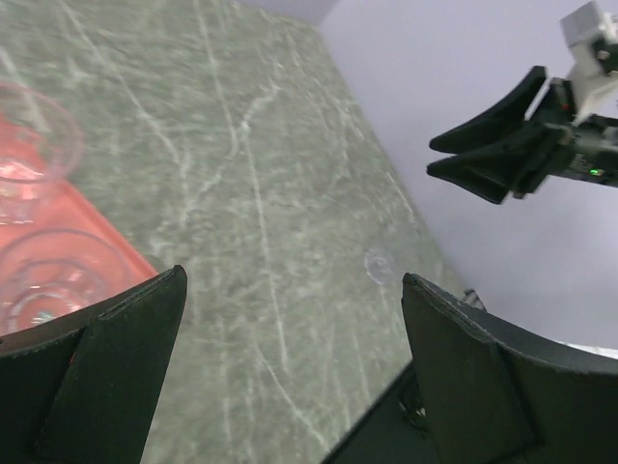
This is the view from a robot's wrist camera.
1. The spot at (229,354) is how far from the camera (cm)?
39.8 centimetres
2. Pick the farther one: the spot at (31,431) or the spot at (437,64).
the spot at (437,64)
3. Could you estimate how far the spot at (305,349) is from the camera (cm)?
46.7 centimetres
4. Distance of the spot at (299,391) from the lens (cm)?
43.5 centimetres
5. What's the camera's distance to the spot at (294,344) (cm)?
45.8 centimetres
